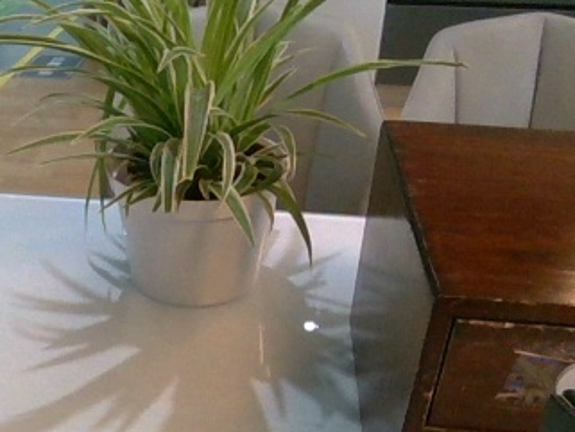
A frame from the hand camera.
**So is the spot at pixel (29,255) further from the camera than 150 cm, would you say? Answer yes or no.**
no

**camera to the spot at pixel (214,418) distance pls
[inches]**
approximately 22.9 in

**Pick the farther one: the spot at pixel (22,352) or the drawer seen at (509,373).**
the spot at pixel (22,352)

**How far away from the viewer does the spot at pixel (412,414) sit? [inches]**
approximately 16.5 in

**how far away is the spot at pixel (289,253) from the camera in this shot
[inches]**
approximately 32.8 in

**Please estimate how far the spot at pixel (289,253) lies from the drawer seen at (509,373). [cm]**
approximately 44.9 cm

